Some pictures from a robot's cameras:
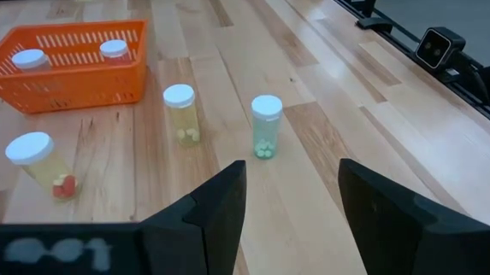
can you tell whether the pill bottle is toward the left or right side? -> left
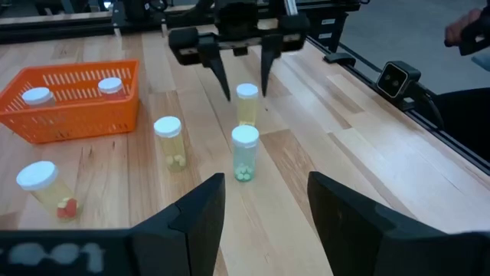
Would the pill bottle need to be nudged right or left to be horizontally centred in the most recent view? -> right
